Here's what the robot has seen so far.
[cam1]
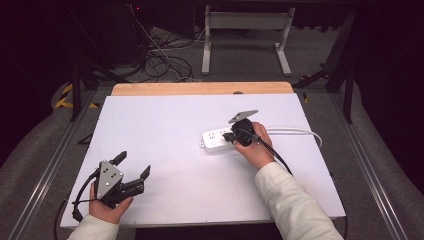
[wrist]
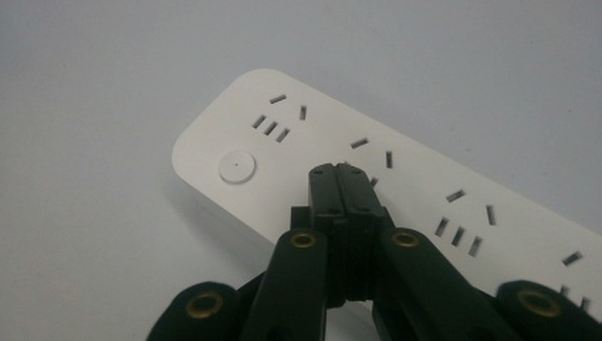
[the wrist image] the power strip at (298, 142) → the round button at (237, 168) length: 2.7 cm
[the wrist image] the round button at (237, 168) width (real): 1.4 cm
